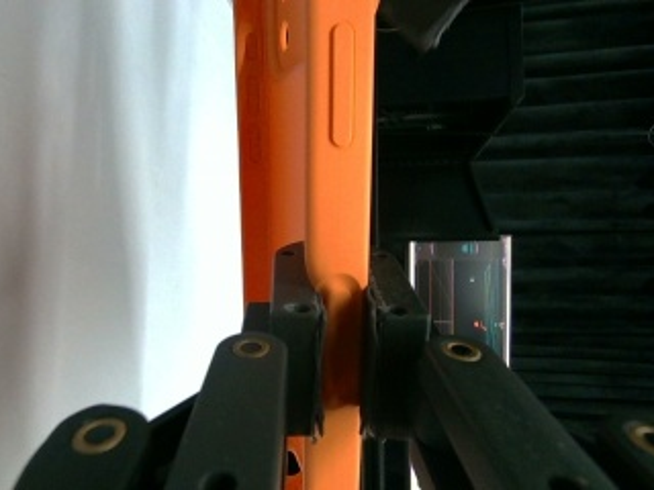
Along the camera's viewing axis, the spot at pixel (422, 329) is 7.2 cm out.
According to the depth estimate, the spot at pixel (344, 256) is 7.9 cm from the camera.
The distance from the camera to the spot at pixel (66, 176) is 14.7 cm.
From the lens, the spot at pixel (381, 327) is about 7.2 cm away.
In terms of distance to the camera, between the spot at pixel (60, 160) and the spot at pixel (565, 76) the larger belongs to the spot at pixel (565, 76).
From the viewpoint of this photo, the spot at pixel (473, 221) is 144.4 cm away.
